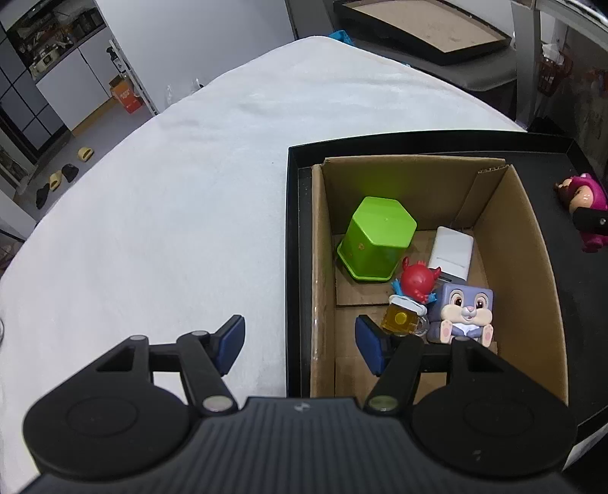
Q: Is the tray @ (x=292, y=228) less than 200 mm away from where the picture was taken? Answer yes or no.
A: No.
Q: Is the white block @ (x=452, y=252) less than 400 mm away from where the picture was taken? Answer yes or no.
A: Yes.
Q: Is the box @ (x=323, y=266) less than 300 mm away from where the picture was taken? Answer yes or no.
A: Yes.
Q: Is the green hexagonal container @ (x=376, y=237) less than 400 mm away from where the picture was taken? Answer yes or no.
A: Yes.
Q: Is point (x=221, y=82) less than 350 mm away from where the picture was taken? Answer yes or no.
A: No.
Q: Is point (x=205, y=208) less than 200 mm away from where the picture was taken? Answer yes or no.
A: No.
